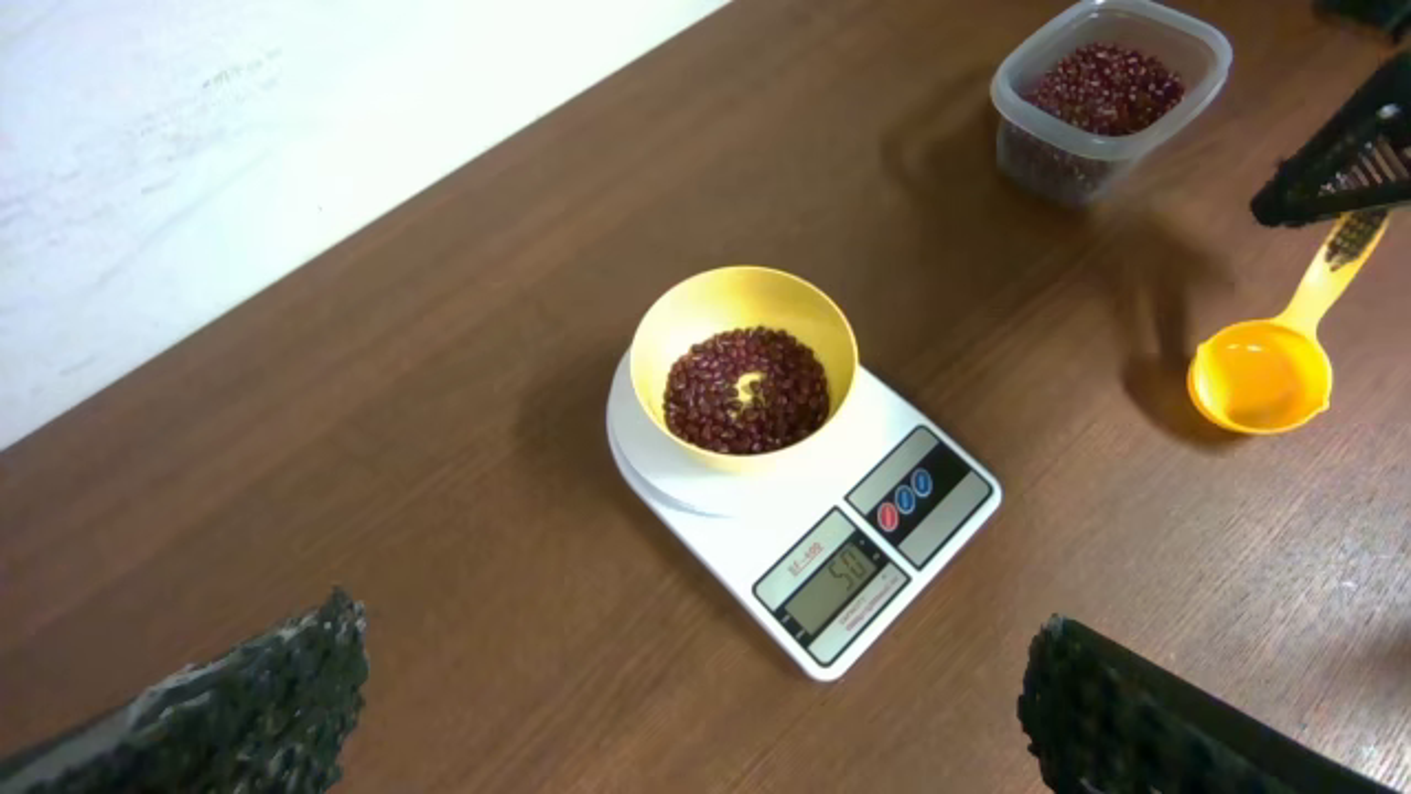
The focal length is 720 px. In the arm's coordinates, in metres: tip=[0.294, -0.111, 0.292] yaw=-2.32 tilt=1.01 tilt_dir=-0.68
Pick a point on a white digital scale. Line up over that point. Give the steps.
White digital scale: at (825, 539)
Going straight down, the gripper lands at: (766, 784)
Gap right in the picture ≈ 0.035 m
Gap up in the picture ≈ 0.118 m
Picture right, in the arm's axes = (cos(yaw), sin(yaw)) = (cos(-2.32), sin(-2.32)) = (-0.681, -0.732)
Picture up, in the arm's axes = (-sin(yaw), cos(yaw)) = (0.732, -0.681)
Move = gap right × picture right + gap up × picture up = 0.035 × (-0.681, -0.732) + 0.118 × (0.732, -0.681) = (0.063, -0.106) m
New position = tip + move = (0.294, -0.111) + (0.063, -0.106) = (0.357, -0.217) m
Length of the move = √(0.063² + (-0.106)²) = 0.123 m
Lined up before moving (within 0.02 m)? 0.123 ≥ 0.02, so no
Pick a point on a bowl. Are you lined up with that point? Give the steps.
Bowl: at (741, 296)
Going straight down, the gripper lands at: (766, 784)
Gap right in the picture ≈ -0.005 m
Gap up in the picture ≈ 0.246 m
Picture right, in the arm's axes = (cos(yaw), sin(yaw)) = (cos(-2.32), sin(-2.32)) = (-0.681, -0.732)
Picture up, in the arm's axes = (-sin(yaw), cos(yaw)) = (0.732, -0.681)
Move = gap right × picture right + gap up × picture up = -0.005 × (-0.681, -0.732) + 0.246 × (0.732, -0.681) = (0.183, -0.164) m
New position = tip + move = (0.294, -0.111) + (0.183, -0.164) = (0.477, -0.275) m
Length of the move = √(0.183² + (-0.164)²) = 0.246 m
Lined up (within 0.02 m)? 0.246 ≥ 0.02, so no
